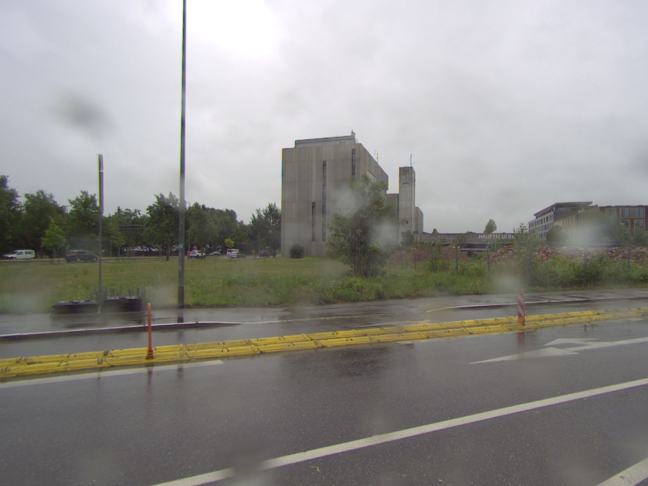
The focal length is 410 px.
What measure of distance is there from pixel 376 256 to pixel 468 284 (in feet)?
21.2

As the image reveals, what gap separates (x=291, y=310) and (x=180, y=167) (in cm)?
489

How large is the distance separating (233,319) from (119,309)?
2.78m

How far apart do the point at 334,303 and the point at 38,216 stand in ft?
257

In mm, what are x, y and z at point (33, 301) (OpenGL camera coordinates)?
(-7013, -1346, -10089)

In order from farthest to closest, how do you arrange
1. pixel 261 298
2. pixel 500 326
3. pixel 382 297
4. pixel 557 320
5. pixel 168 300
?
pixel 382 297, pixel 261 298, pixel 168 300, pixel 557 320, pixel 500 326

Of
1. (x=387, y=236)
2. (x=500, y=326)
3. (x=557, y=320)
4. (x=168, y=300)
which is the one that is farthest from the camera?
(x=387, y=236)

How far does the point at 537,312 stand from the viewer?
9.82 m

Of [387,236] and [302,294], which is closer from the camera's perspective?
[302,294]

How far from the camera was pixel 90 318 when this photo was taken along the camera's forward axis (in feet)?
30.6

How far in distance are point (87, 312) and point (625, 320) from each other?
14516 millimetres

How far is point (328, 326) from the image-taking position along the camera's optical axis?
41.4 ft

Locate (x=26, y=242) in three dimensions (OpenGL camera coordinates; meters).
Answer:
(-56.05, 0.07, -79.08)

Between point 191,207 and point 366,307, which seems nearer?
point 366,307

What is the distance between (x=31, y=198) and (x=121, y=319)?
77.9 m

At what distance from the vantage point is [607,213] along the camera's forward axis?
2635 inches

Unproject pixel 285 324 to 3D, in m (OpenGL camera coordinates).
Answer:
(-1.17, -2.40, -12.64)

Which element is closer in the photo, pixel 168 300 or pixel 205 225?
pixel 168 300

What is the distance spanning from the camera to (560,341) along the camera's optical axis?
8137mm

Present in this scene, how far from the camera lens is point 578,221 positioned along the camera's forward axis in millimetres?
67578

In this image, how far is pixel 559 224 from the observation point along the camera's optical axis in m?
74.3

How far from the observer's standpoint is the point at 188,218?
66133mm

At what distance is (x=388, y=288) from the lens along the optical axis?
13.9 meters
